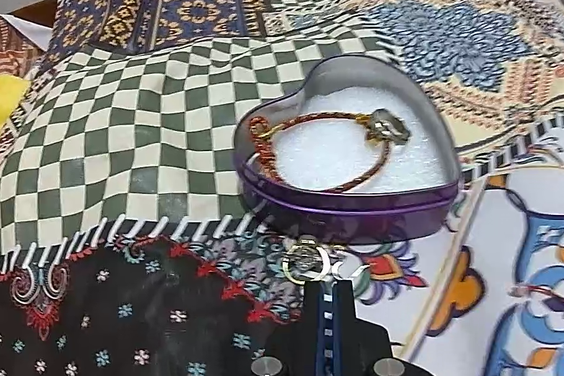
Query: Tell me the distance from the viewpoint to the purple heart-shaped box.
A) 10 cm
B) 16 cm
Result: B)
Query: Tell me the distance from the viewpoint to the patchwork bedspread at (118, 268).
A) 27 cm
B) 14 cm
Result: B)
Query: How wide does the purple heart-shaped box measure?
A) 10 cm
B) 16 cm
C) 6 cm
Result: A)
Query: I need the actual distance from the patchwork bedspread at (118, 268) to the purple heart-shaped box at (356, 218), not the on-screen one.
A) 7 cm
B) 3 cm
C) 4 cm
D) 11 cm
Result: D)
